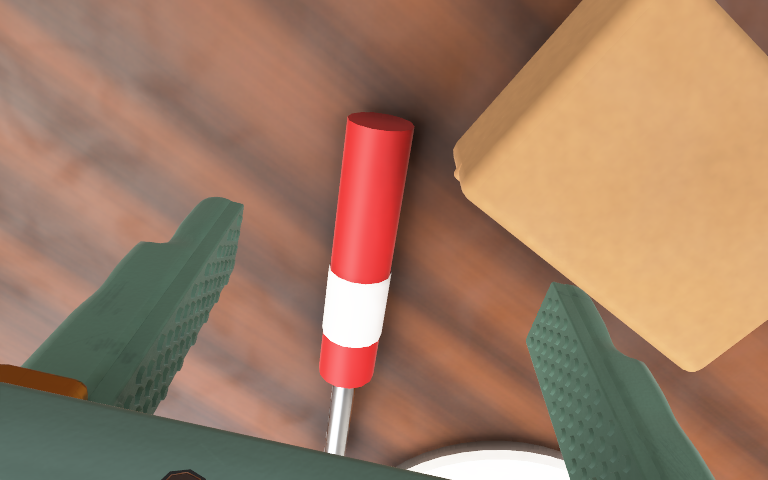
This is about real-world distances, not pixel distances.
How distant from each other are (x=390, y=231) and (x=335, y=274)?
0.033m

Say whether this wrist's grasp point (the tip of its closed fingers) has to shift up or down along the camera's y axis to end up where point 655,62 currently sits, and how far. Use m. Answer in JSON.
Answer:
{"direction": "up", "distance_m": 0.061}

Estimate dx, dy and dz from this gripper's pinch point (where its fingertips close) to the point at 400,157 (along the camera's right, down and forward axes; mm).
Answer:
(5, -43, 84)

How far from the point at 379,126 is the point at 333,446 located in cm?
17.9

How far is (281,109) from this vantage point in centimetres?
25.3

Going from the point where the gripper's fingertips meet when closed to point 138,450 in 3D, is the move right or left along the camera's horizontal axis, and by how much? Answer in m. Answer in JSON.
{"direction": "left", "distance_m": 0.027}

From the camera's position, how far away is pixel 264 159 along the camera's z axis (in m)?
0.263

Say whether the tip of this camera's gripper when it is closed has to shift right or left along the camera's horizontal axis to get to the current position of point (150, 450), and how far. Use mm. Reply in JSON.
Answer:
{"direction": "left", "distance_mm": 26}

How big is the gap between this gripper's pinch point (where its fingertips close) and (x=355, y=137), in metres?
0.096

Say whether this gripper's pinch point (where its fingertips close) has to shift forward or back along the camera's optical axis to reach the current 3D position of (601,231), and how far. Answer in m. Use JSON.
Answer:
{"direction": "forward", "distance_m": 0.039}

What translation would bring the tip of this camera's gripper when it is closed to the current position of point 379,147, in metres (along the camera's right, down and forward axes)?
(-0.004, -0.046, 0.078)

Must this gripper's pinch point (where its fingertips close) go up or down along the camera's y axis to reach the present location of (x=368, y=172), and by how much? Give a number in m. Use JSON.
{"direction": "up", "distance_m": 0.037}

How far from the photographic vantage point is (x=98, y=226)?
0.281 metres

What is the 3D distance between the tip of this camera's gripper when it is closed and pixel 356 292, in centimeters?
10.9

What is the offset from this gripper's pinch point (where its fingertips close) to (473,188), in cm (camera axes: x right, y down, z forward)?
(2.7, -2.6, 3.5)

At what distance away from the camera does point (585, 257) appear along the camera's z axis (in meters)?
0.196

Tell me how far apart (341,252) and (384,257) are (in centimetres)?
1.9

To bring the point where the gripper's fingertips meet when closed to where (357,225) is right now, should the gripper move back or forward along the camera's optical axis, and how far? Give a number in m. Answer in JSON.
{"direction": "forward", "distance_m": 0.094}

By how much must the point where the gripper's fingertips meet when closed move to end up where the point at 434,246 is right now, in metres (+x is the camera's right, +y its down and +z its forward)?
(0.022, -0.006, 0.127)

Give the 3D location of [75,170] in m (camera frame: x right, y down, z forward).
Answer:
(-0.143, -0.032, 0.269)
